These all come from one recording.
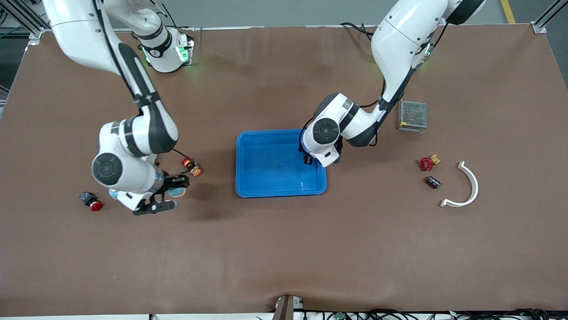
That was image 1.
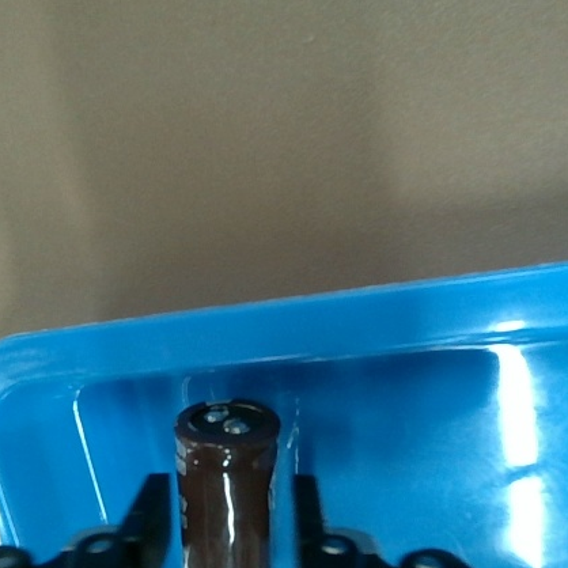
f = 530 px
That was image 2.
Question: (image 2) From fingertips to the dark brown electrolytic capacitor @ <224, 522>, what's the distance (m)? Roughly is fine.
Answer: ~0.03 meters

